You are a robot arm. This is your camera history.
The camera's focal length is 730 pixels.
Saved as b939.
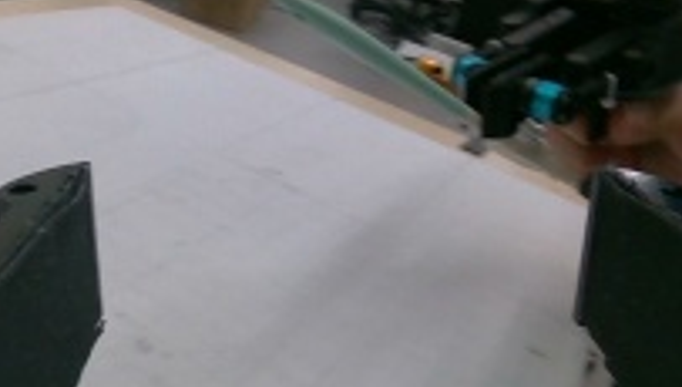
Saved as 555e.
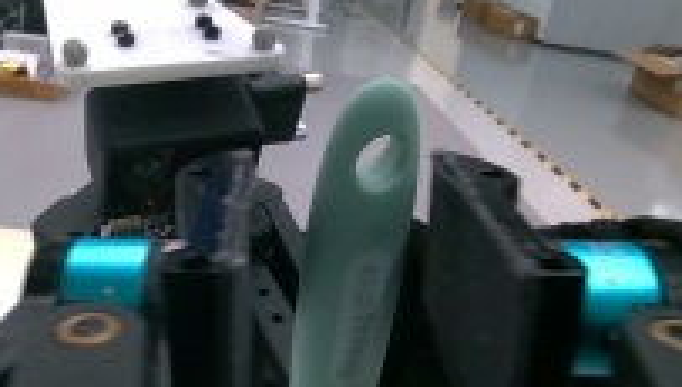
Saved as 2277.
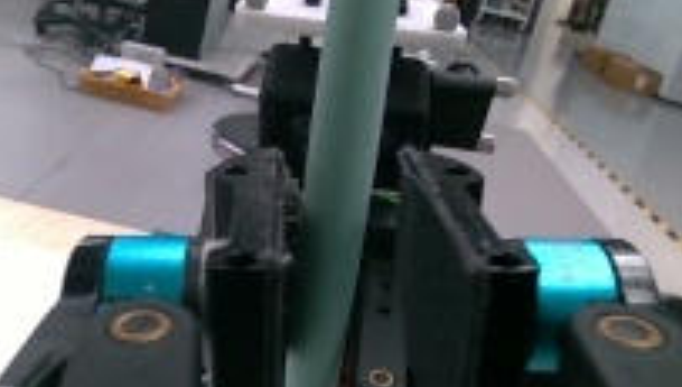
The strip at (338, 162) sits 0.093 metres from the camera.
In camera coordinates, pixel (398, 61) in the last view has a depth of 0.185 metres.
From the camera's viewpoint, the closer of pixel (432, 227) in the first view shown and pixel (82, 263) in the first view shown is pixel (82, 263) in the first view shown.
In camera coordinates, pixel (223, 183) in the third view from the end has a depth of 0.439 metres.
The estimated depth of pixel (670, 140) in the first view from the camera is 0.355 metres.
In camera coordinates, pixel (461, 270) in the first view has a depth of 0.433 metres.
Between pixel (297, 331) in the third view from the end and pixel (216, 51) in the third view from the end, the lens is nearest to pixel (297, 331) in the third view from the end.
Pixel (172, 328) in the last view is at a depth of 0.070 metres.
